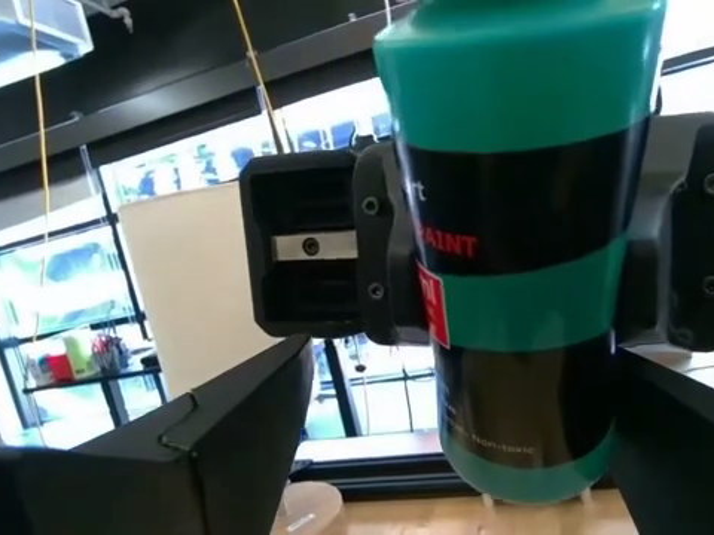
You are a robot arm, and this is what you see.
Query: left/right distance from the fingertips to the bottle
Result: right by 0.4 centimeters
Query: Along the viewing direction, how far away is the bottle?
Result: roughly 5.8 centimeters
